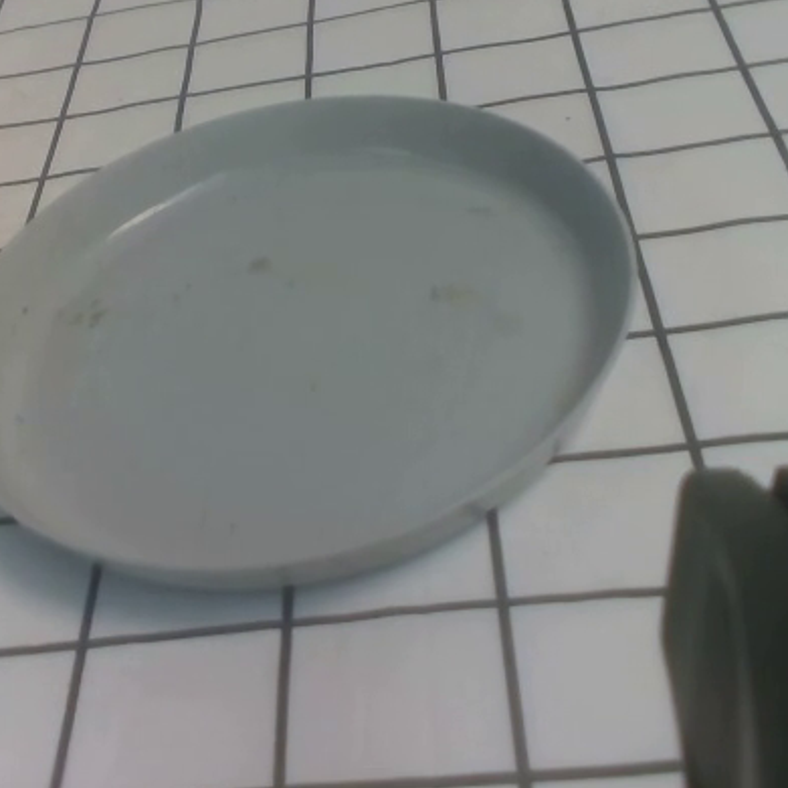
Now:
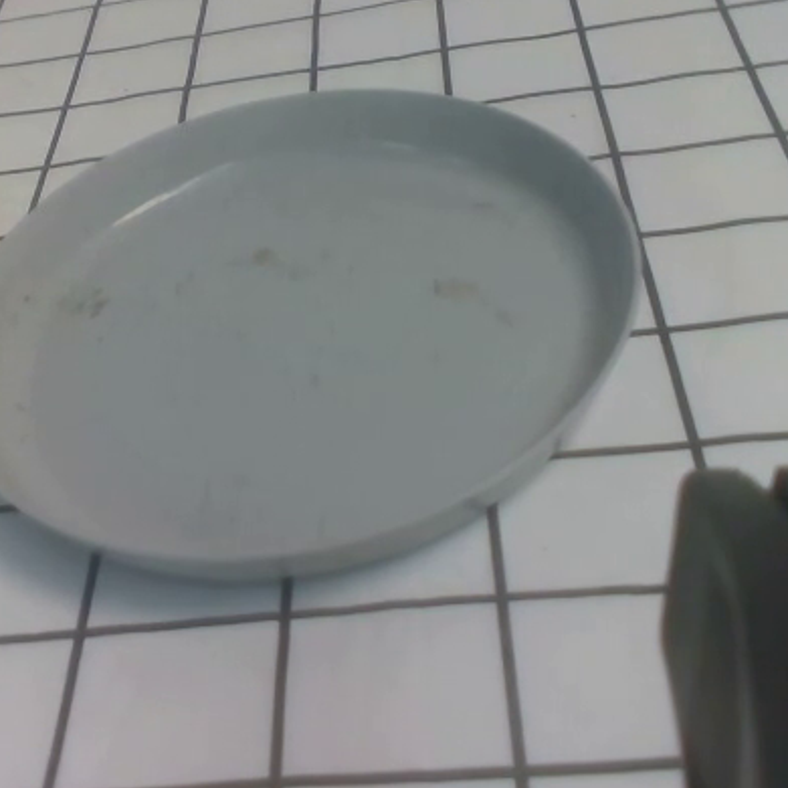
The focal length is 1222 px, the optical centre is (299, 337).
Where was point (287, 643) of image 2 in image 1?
[289, 651]
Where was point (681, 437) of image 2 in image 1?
[680, 439]
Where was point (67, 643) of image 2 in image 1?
[70, 655]
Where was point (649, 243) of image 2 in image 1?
[645, 245]
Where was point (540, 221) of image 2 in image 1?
[536, 224]
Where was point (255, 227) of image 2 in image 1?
[252, 235]
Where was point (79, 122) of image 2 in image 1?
[75, 132]
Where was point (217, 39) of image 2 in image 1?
[211, 47]
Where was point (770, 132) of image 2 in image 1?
[765, 131]
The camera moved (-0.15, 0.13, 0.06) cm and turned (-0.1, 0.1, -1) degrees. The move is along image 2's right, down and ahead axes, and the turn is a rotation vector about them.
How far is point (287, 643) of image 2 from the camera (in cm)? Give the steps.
In image 1: (289, 651)
Lens distortion: small
Corrected for the turn = (289, 651) rotated by (0.1, -0.1, 1) degrees = (281, 648)
Disparity in x = 281 - 287 = -6 px, too small to triangulate
Depth ~ 28.1 cm
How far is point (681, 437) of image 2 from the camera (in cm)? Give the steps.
In image 1: (680, 439)
Lens distortion: small
Corrected for the turn = (680, 439) rotated by (0.1, -0.1, 1) degrees = (676, 443)
Disparity in y = 443 - 437 = 6 px, too small to triangulate
Depth ~ 30.3 cm
